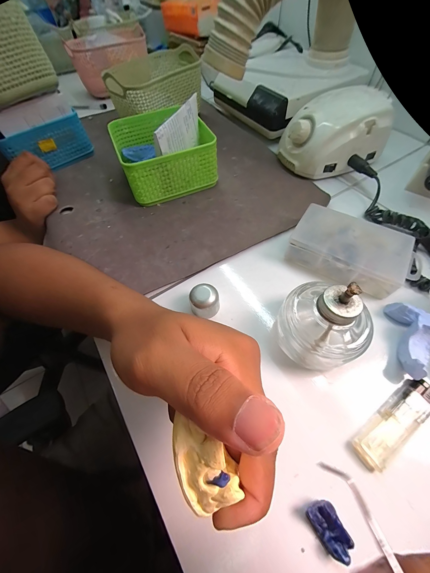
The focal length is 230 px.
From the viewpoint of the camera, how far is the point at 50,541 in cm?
25.1

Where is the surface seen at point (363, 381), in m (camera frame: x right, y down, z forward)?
(0.133, 0.085, 0.202)

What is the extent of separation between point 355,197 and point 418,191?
3.41 inches

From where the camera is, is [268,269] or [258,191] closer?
[268,269]

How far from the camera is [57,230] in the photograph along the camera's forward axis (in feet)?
1.024

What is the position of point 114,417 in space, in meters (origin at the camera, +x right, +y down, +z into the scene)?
(-0.197, 0.258, 0.444)

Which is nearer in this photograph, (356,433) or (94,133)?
(356,433)

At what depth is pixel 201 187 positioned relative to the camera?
338 millimetres

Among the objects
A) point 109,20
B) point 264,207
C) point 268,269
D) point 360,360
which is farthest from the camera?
point 109,20

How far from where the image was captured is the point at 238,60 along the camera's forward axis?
1.005ft

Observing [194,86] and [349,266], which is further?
[194,86]

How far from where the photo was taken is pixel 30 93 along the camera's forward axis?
316 mm

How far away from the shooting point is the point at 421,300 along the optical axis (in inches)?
9.45

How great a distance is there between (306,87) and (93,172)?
1.223 feet

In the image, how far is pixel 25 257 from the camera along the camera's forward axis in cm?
21.5

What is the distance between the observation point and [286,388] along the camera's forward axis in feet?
0.656

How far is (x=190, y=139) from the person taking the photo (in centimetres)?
31.3

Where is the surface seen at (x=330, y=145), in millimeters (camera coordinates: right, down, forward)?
(158, -193, 309)

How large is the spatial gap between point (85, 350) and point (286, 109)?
1048 millimetres

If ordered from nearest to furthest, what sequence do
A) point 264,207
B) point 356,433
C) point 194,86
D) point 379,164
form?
point 356,433 → point 264,207 → point 379,164 → point 194,86

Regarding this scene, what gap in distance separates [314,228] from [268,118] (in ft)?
0.768

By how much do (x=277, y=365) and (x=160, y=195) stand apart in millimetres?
268

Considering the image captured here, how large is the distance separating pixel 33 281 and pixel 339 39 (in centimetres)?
54.8
